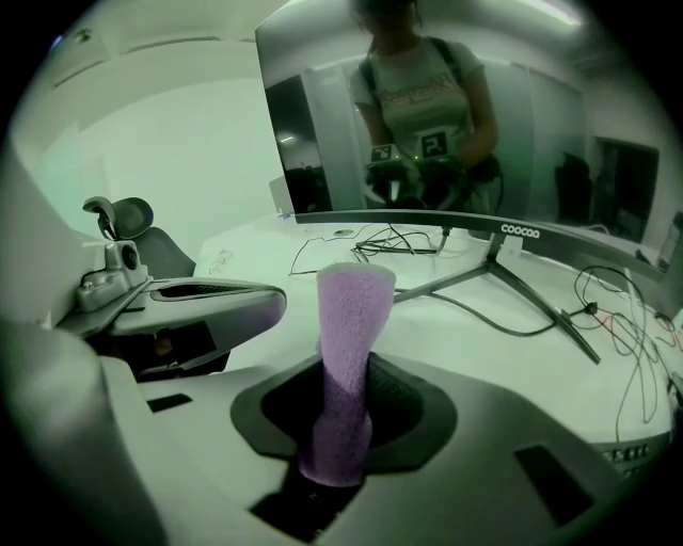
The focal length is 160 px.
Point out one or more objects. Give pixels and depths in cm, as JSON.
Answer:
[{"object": "purple cloth", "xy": [349, 319], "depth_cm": 9.5}]

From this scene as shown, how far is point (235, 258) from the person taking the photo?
0.498 metres

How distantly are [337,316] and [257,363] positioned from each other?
0.148 m

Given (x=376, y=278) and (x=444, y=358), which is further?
(x=444, y=358)

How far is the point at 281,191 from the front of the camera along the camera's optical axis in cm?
94.8

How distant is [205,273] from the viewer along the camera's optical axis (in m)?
0.438

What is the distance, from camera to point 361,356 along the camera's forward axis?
8.7 cm

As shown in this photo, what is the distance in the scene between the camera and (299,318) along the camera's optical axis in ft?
0.729

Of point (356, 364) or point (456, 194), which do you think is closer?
point (356, 364)

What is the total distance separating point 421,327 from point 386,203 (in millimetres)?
152

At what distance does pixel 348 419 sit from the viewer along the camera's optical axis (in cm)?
7.9

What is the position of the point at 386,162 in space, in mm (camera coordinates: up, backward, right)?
(119, -151, 44)

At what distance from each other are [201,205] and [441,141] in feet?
6.382

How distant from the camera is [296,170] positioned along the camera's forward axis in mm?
211

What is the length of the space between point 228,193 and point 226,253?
118.6cm

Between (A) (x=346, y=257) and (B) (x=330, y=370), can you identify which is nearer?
(B) (x=330, y=370)

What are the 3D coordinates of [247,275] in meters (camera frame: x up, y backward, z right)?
(-0.006, -0.363, -0.245)

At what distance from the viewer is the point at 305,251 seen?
1.412 feet
